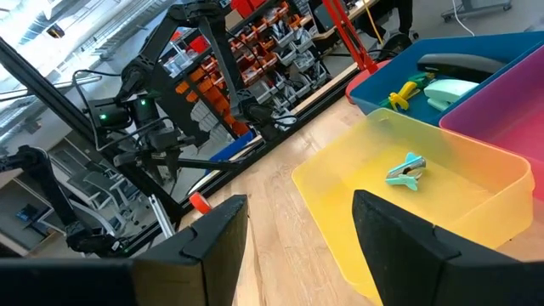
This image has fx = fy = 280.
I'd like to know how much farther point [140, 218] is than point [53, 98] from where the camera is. 293.7 centimeters
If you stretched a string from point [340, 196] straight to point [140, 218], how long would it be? 372.2 centimeters
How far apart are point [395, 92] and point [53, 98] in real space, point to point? 77.7 centimeters
